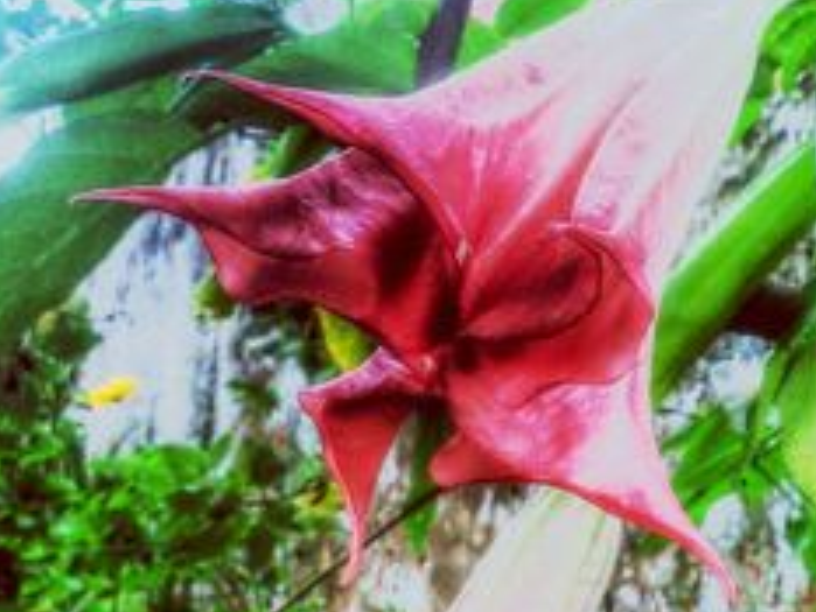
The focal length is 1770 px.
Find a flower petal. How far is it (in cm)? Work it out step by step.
Position in the image: (323, 246)
Edge pixels: (89, 194), (453, 281)
Span in pixels = sqrt((453 - 89)**2 + (281 - 194)**2) = 374 px
True span ~ 11.1 cm
Depth = focal length * true span / span in pixels = 1770 * 11.1 / 374 = 52.5 cm
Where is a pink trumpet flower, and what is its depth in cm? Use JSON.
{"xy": [506, 239], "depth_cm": 52.3}
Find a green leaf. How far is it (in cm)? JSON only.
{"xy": [22, 250], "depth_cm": 67.2}
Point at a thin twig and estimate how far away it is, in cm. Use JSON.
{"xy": [292, 599], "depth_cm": 83.1}
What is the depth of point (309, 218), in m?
0.523
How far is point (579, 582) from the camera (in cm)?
65.0
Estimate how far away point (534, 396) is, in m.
0.505
